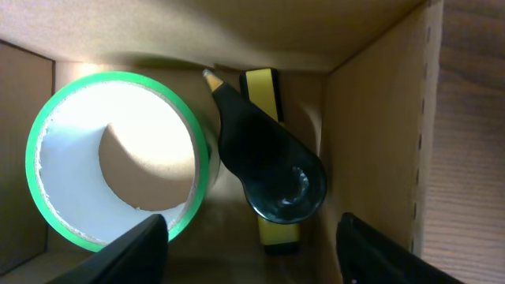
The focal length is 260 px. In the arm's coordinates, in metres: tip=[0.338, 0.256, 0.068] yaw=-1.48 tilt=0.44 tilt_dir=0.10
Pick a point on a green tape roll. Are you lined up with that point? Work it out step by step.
Green tape roll: at (61, 128)
Going straight down, the gripper lands at: (250, 207)
Offset right in the image ≈ -0.101 m
Offset up in the image ≈ 0.042 m
Image right, in the arm's axes = (cos(yaw), sin(yaw)) = (cos(-1.48), sin(-1.48)) = (0.091, -0.996)
Image up, in the arm's axes = (-sin(yaw), cos(yaw)) = (0.996, 0.091)
Move = offset right × image right + offset up × image up = -0.101 × (0.091, -0.996) + 0.042 × (0.996, 0.091) = (0.033, 0.104) m
Goal = tip + move = (0.338, 0.256) + (0.033, 0.104) = (0.371, 0.360) m
Distance to move = √(0.033² + 0.104²) = 0.109 m
Lined up (within 0.02 m)? 0.109 ≥ 0.02, so no
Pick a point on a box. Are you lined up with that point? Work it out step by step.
Box: at (351, 50)
Going straight down, the gripper lands at: (250, 207)
Offset right in the image ≈ 0.045 m
Offset up in the image ≈ 0.077 m
Image right, in the arm's axes = (cos(yaw), sin(yaw)) = (cos(-1.48), sin(-1.48)) = (0.091, -0.996)
Image up, in the arm's axes = (-sin(yaw), cos(yaw)) = (0.996, 0.091)
Move = offset right × image right + offset up × image up = 0.045 × (0.091, -0.996) + 0.077 × (0.996, 0.091) = (0.081, -0.038) m
Goal = tip + move = (0.338, 0.256) + (0.081, -0.038) = (0.419, 0.218) m
Distance to move = √(0.081² + (-0.038)²) = 0.089 m
Lined up (within 0.02 m)? 0.089 ≥ 0.02, so no
